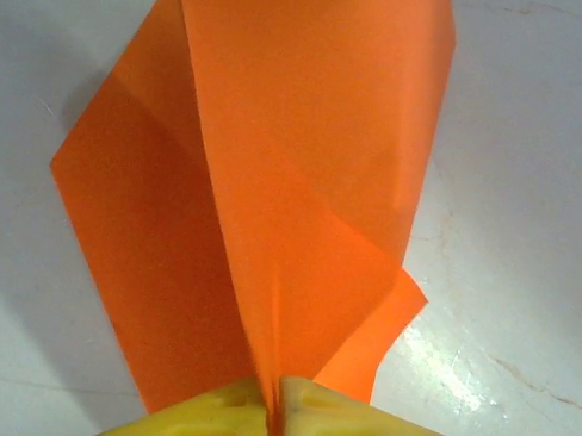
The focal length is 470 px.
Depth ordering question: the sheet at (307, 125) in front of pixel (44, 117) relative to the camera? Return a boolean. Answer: false
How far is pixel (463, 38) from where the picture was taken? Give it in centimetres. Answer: 18.5
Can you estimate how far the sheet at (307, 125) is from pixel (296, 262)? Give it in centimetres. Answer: 4.4
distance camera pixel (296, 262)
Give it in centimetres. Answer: 12.6
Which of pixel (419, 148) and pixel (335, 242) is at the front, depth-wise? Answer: pixel (335, 242)
